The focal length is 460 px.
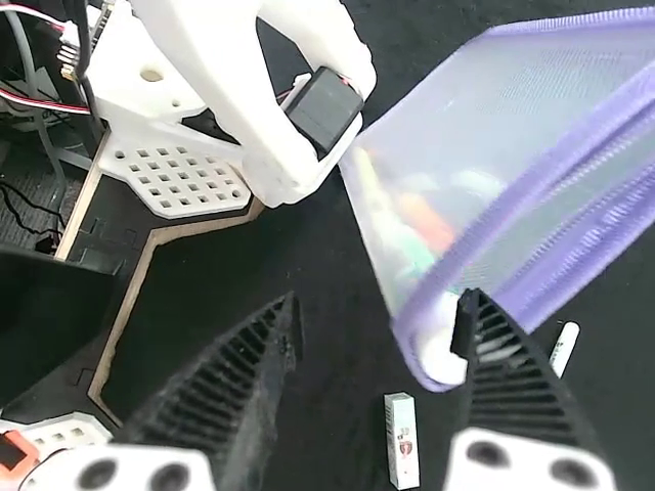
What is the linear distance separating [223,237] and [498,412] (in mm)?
231

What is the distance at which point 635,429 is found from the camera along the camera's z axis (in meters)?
0.449

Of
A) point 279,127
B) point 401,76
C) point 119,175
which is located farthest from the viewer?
point 401,76

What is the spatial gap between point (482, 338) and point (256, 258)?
0.211 meters

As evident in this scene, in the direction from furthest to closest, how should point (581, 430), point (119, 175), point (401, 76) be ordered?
1. point (401, 76)
2. point (119, 175)
3. point (581, 430)

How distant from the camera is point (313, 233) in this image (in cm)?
32.4

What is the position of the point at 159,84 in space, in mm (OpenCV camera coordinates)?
(-86, -82, 246)

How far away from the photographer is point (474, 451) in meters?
0.077

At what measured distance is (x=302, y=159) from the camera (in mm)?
201

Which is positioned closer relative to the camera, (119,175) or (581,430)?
(581,430)

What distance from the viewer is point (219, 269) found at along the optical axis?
0.292 metres

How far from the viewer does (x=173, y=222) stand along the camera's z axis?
27.6 cm

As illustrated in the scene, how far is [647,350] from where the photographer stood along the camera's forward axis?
46.5 centimetres

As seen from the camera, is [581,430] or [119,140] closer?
[581,430]

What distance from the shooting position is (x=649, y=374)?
0.464 m

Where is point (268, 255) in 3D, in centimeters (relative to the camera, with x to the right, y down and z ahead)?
(-3.5, 1.0, 30.8)

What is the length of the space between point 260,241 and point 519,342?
0.714ft

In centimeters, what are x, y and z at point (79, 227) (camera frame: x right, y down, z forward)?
(-13.1, -0.7, 25.1)

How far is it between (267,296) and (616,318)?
0.351 m

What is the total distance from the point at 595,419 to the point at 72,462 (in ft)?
1.556

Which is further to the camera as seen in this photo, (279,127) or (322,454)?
(322,454)

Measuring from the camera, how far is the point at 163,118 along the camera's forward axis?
0.246 meters

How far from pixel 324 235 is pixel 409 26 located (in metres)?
0.187
